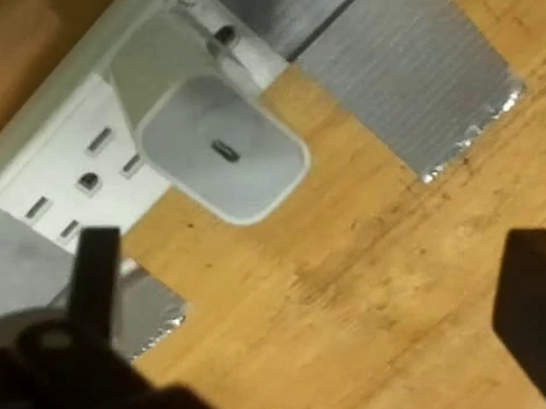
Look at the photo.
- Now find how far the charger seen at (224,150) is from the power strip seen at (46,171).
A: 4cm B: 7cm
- B
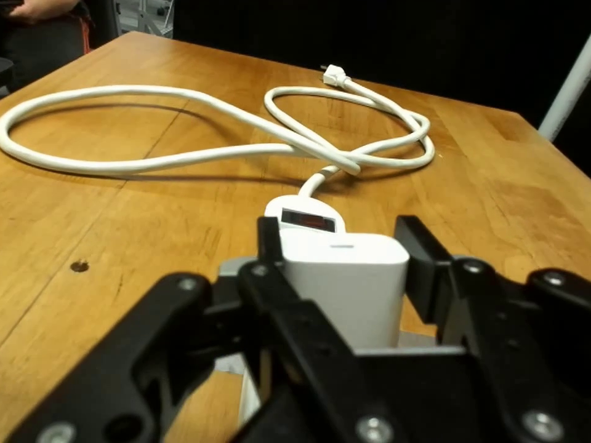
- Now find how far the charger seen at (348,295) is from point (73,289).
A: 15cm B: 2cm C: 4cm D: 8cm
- A
